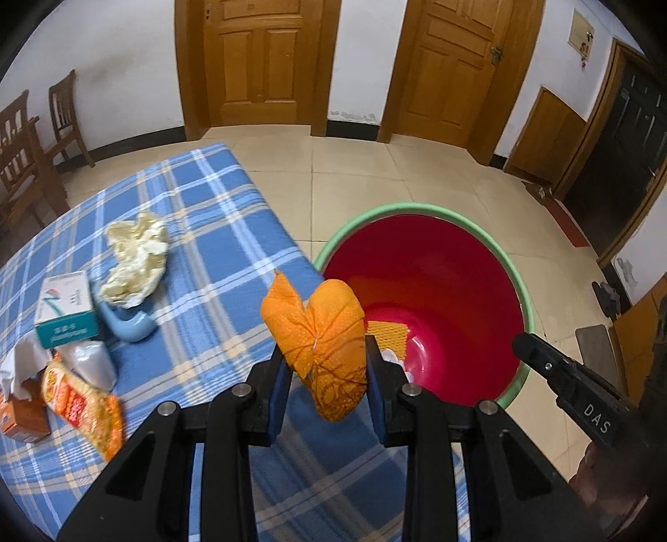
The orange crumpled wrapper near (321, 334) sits 0.10 m from the camera.
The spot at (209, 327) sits 0.16 m from the camera.
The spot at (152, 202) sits 0.23 m from the camera.
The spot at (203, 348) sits 0.15 m from the camera.
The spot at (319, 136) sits 1.54 m from the camera.
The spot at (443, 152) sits 1.67 m from the camera.
